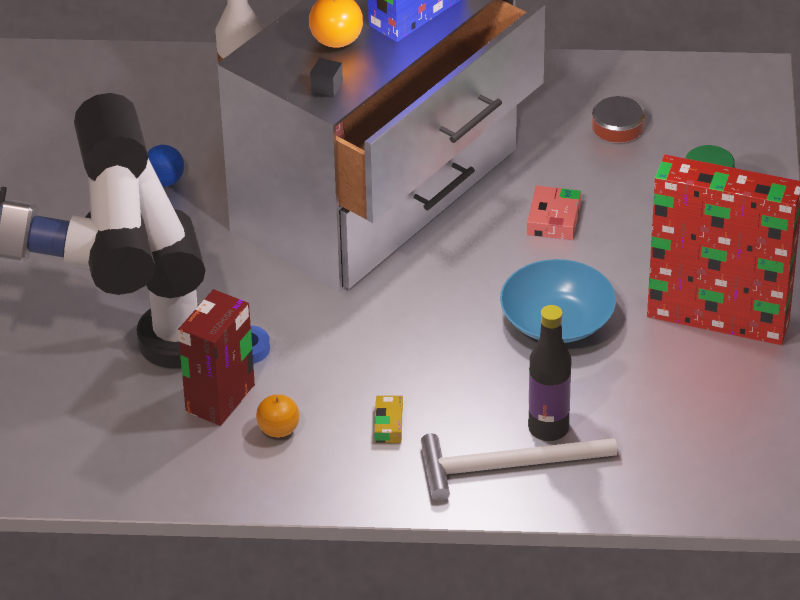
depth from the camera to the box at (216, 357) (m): 4.30
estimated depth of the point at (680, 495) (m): 4.28
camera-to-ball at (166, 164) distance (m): 4.73
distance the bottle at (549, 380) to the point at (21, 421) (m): 0.78
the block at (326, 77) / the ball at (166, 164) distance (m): 0.44
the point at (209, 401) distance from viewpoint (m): 4.37
